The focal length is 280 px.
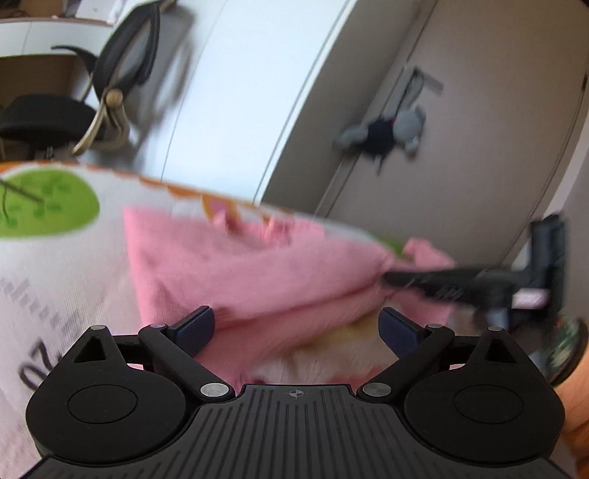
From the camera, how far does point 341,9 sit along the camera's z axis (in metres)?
0.478

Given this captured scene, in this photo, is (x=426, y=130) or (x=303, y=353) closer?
(x=303, y=353)

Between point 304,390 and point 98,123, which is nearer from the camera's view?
point 304,390

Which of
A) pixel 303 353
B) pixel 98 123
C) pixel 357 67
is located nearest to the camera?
pixel 303 353

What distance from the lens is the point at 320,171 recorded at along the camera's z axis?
100.1 centimetres

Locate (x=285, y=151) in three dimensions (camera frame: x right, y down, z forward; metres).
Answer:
(-0.029, -0.232, 0.679)

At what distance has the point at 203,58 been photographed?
2.170 feet

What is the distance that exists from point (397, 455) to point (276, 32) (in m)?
0.782

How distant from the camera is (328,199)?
1.230m

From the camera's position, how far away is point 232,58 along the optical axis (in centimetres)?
62.7

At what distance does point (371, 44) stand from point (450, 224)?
76.1 centimetres

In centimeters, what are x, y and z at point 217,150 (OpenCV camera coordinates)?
(-22.9, -26.6, 73.6)

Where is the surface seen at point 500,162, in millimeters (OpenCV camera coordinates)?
(815, -325, 855)

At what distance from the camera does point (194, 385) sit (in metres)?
0.062

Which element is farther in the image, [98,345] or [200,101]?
[200,101]

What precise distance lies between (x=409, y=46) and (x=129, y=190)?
116.8 cm

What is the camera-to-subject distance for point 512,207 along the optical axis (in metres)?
0.882

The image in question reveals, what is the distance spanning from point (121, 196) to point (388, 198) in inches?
40.44

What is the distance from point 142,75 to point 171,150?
0.291 m

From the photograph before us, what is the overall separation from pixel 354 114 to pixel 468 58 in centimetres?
57.7

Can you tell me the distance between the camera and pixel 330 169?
1.091 m

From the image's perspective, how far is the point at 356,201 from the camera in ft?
3.802

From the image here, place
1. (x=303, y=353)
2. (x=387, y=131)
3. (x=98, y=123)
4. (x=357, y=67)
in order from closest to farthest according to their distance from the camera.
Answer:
(x=303, y=353) < (x=98, y=123) < (x=357, y=67) < (x=387, y=131)
